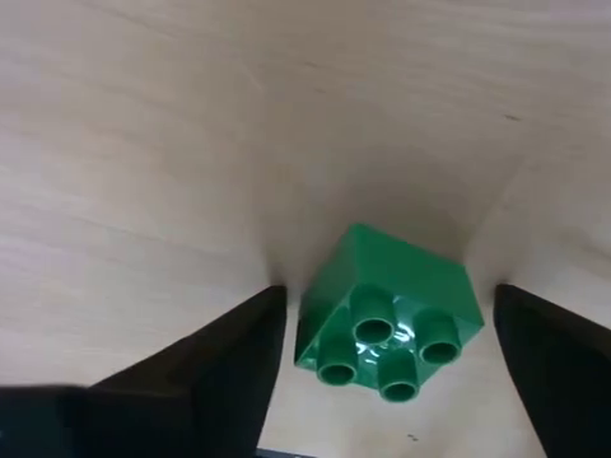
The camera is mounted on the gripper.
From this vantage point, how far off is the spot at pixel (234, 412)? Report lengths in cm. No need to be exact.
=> 7 cm from the camera.
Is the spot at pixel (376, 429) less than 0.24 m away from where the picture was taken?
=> yes
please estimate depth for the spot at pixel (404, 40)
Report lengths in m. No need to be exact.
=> That's 0.07 m.
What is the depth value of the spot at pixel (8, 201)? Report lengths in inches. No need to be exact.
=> 4 in from the camera.
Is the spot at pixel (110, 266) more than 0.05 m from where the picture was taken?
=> yes
